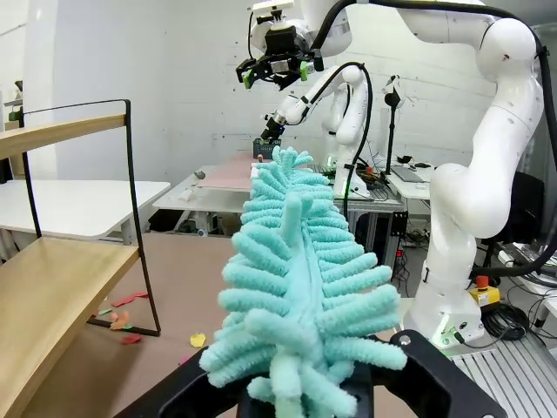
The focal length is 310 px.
closer one? the spot at <60, 152> / the spot at <263, 91>
=> Should be the spot at <60, 152>.
Give me the direct distance from the spot at <298, 46> to the spot at <263, 91>.
=> Roughly 264 centimetres in a straight line.
I'd like the distance from the camera to the spot at <472, 89>.
=> Roughly 281 centimetres.
